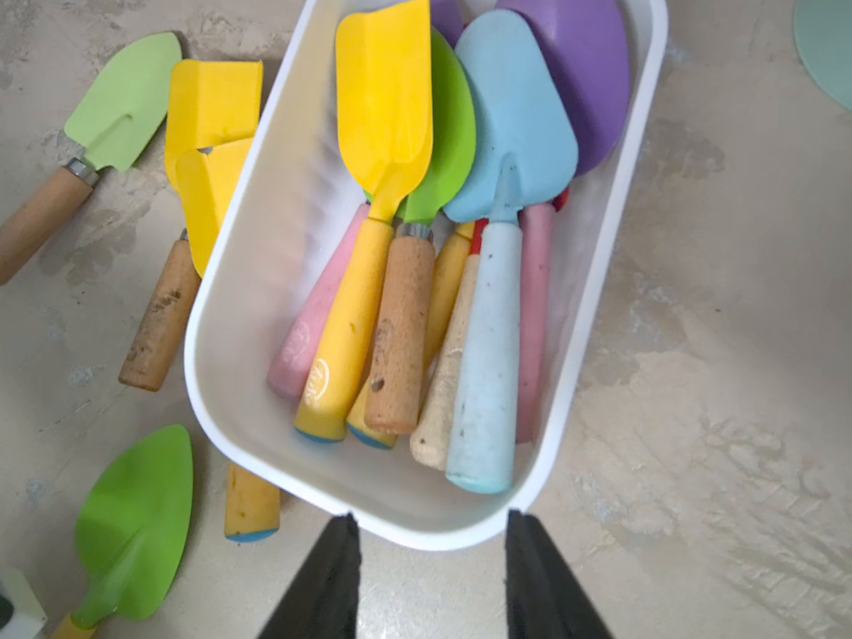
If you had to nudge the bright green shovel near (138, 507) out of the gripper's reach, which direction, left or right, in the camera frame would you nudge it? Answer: Left
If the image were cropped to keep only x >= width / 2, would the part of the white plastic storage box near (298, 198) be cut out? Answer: Yes
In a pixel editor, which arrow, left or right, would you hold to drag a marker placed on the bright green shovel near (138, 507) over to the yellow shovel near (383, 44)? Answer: Right
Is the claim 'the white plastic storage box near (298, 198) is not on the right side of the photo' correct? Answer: Yes
